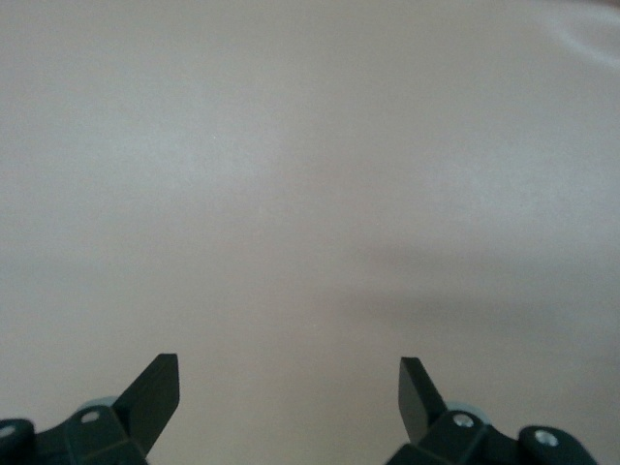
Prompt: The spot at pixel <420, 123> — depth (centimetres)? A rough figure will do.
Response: Looks like 59 cm.

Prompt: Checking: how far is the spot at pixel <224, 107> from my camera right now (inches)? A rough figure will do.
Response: Maybe 23 in.

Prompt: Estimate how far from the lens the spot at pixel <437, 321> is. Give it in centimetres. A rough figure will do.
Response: Approximately 61 cm.

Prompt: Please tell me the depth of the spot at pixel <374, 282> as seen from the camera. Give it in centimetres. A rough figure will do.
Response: That's 61 cm.

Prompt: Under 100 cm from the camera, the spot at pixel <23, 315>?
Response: yes

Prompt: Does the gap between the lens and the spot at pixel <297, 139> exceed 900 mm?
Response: no

